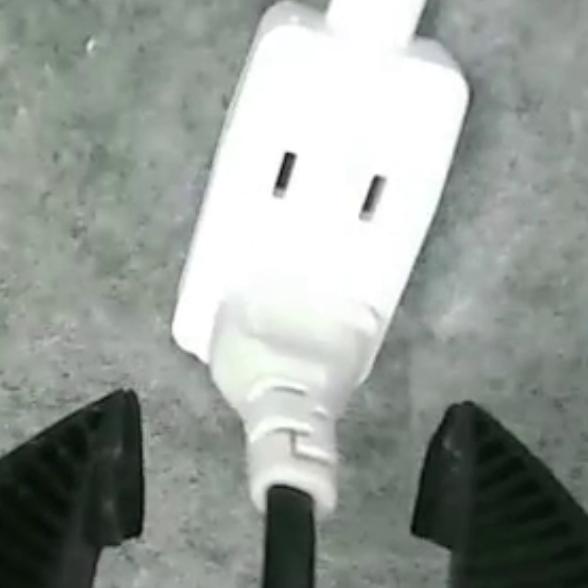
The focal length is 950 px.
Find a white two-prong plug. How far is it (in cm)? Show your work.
Position in the image: (344, 117)
Edges: (203, 199), (411, 269)
Apparent span = √((411 − 203)² + (269 − 199)²) = 219 px
True span ≈ 3.1 cm
Depth = focal length × true span / apparent span = 950 × 3.1 / 219 = 13.4 cm
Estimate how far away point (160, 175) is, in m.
0.146
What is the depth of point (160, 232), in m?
0.151
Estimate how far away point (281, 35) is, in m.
0.122
